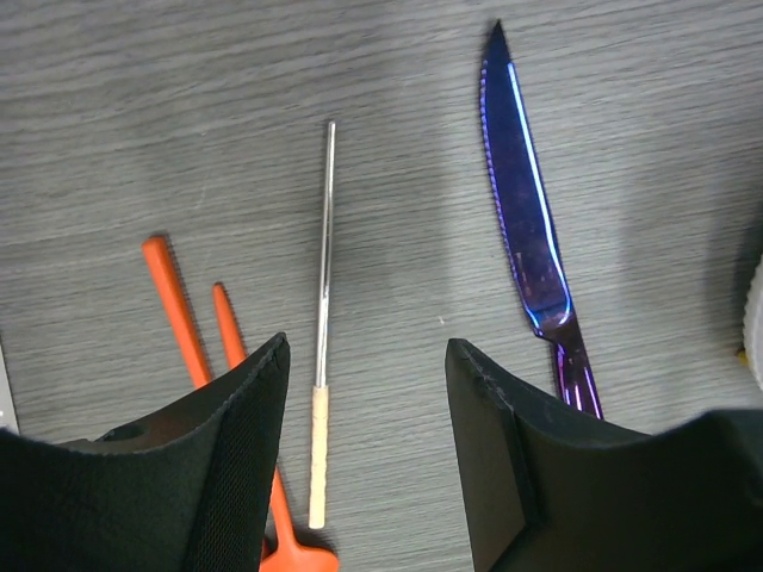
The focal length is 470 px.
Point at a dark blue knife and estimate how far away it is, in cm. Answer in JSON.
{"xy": [525, 227], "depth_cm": 17.4}
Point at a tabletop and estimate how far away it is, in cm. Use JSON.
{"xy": [358, 72], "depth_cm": 15.2}
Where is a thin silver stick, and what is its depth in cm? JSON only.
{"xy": [323, 310], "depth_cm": 18.4}
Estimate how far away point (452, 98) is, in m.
0.16
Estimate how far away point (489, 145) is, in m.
0.16
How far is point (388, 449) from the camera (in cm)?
21.5
